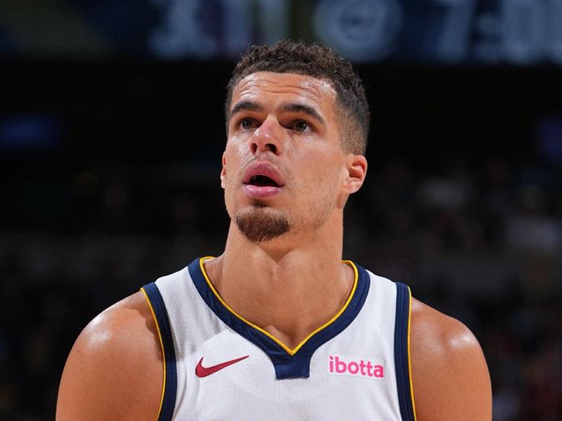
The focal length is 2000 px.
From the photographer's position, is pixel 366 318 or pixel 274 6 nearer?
pixel 366 318

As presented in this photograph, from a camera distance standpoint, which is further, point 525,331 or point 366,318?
point 525,331

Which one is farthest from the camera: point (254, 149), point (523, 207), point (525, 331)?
point (523, 207)

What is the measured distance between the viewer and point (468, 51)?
23932 mm

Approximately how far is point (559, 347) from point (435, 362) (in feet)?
44.6

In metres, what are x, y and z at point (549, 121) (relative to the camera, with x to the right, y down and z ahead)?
(4.49, -1.48, 33.40)

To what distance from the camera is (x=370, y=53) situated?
2376cm

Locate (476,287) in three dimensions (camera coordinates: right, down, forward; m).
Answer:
(2.28, 0.90, 23.37)

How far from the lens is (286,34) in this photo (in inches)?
919

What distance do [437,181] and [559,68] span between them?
2.17 meters

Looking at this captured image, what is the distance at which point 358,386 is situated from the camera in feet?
20.1

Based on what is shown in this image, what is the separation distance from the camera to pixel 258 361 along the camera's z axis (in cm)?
619

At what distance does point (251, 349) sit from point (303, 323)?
0.28 meters

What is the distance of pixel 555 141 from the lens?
33531mm

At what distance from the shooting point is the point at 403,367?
20.6 ft

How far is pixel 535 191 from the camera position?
25659mm

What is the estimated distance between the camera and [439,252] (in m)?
23.1

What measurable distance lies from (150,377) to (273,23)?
57.9 ft

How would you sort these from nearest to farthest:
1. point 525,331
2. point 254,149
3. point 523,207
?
point 254,149 → point 525,331 → point 523,207

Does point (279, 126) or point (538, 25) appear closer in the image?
point (279, 126)

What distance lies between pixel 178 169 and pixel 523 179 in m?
5.00

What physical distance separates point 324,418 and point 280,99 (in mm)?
1026

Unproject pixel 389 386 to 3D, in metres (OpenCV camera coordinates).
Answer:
(0.33, 0.54, 6.20)
